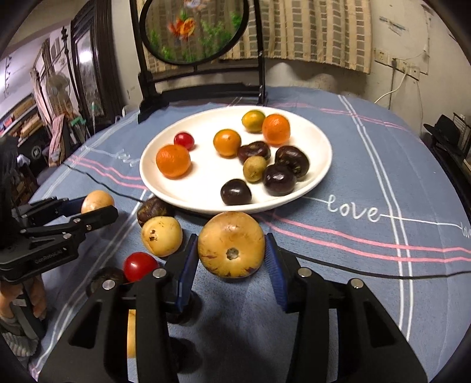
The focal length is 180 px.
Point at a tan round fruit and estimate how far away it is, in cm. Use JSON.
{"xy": [232, 245], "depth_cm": 10.2}
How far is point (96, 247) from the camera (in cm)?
16.4
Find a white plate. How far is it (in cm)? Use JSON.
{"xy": [318, 138], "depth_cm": 22.6}
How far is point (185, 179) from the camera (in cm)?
22.3
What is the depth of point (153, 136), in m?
0.34
